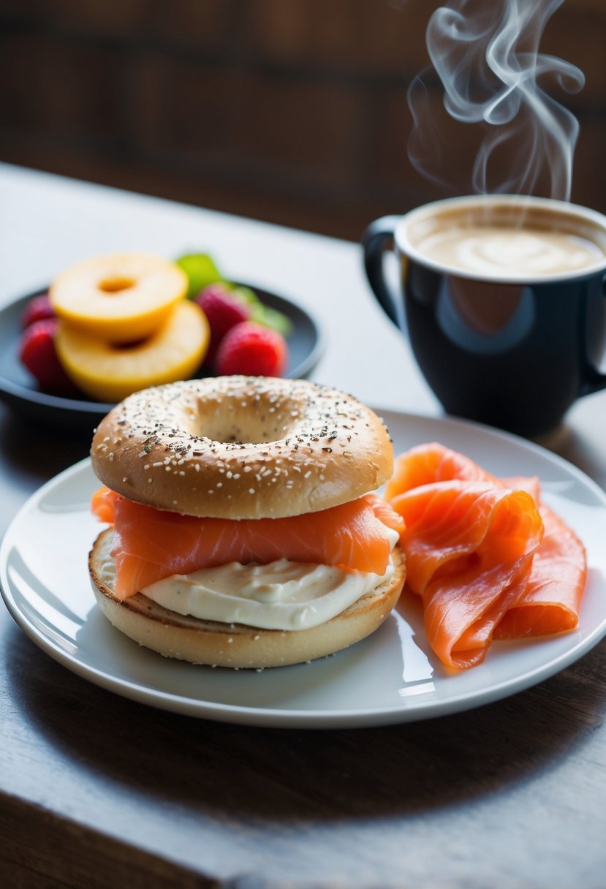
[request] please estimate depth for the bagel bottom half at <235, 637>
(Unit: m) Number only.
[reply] 0.519
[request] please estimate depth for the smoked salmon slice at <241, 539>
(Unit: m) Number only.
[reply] 0.538
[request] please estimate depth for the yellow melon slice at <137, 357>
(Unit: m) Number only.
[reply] 0.701
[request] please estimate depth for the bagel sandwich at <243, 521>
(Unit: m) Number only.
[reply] 0.540
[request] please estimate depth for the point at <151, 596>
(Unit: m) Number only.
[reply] 0.534
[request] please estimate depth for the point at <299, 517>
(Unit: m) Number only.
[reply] 0.543
